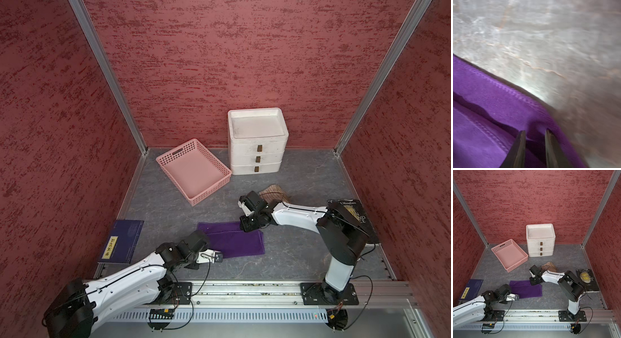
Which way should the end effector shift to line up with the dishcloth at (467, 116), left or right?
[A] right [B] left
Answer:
B
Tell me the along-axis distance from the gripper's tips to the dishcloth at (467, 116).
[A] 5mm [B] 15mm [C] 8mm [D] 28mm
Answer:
D
